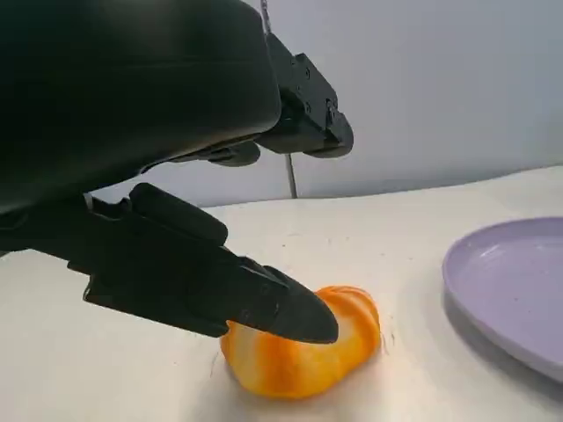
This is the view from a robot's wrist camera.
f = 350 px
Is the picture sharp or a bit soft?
The picture is a bit soft, with little fine detail.
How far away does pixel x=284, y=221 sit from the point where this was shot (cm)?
Approx. 47.2 centimeters
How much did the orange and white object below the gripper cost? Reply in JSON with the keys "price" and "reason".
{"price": null, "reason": "I can't tell what it cost from a photo."}
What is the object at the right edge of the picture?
It is a light purple plate, partly cut off by the edge of the picture.
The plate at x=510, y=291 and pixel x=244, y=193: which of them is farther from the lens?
Pixel x=244, y=193
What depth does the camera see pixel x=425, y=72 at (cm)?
Approx. 44.2 centimeters
